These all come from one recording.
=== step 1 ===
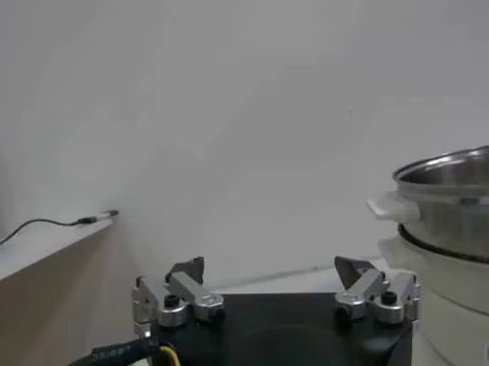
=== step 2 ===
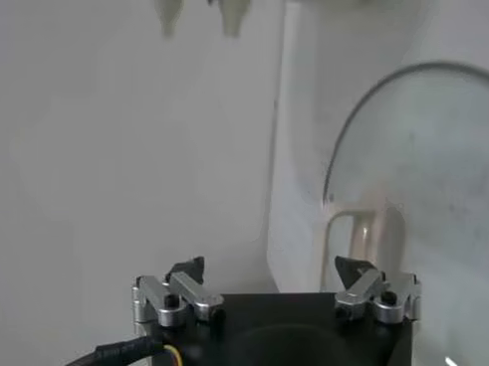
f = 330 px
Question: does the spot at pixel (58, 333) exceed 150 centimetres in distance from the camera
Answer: no

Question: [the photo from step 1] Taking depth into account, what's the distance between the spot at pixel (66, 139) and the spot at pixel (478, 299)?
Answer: Close to 76.0 centimetres.

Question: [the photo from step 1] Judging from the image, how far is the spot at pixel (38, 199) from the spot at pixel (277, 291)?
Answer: Roughly 56.1 centimetres.

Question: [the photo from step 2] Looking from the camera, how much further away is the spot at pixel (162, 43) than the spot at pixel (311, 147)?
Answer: Roughly 12.5 centimetres farther from the camera.

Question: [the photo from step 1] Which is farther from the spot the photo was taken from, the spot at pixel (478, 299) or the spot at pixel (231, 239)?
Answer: That would be the spot at pixel (231, 239).

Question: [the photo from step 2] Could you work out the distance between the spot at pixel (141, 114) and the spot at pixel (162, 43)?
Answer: Roughly 12.7 centimetres.

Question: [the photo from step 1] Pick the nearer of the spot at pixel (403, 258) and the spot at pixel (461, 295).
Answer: The spot at pixel (461, 295).

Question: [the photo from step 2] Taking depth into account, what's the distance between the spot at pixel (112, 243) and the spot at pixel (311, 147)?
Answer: They're about 43.9 centimetres apart.

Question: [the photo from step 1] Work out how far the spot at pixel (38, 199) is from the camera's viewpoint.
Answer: Looks like 73.4 centimetres.

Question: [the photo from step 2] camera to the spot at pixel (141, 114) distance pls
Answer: About 59.1 centimetres.

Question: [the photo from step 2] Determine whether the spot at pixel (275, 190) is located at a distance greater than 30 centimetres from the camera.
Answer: yes

